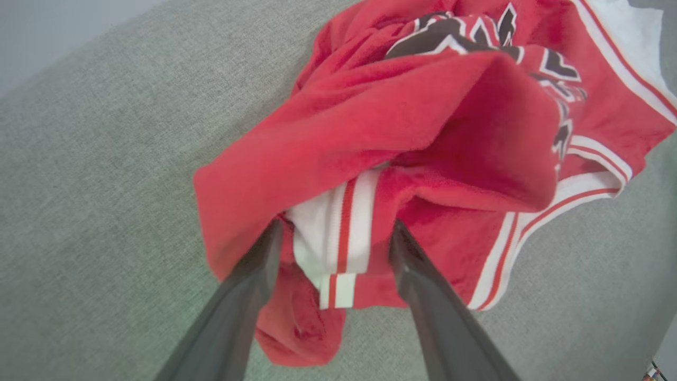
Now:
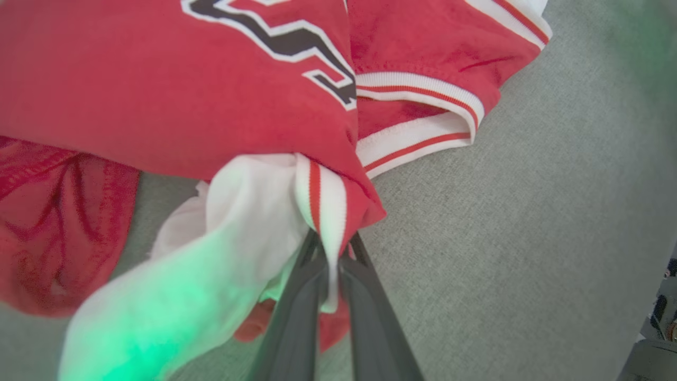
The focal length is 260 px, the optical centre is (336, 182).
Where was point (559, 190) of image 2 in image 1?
[599, 344]
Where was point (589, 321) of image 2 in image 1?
out of view
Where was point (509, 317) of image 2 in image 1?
out of view
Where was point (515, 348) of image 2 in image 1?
out of view
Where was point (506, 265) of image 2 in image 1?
out of view
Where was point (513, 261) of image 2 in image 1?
out of view
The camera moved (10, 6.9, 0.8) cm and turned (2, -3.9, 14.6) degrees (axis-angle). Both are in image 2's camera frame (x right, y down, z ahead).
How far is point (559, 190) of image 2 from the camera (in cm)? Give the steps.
In image 1: (599, 344)
Lens distortion: too large to triangulate
Depth ≈ 15.9 cm
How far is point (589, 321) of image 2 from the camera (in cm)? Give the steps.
In image 1: out of view, so can't triangulate
Depth ≈ 15.4 cm
